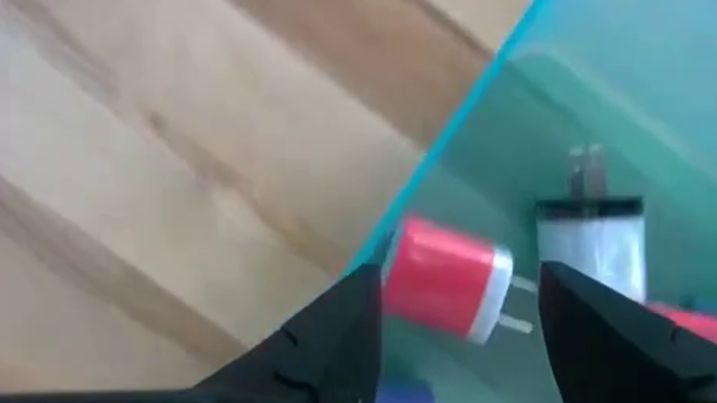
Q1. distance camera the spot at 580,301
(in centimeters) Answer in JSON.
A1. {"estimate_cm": 8.1}

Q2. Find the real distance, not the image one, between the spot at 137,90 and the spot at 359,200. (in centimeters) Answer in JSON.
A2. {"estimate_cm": 8.1}

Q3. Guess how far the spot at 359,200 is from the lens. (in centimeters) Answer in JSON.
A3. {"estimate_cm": 17.7}

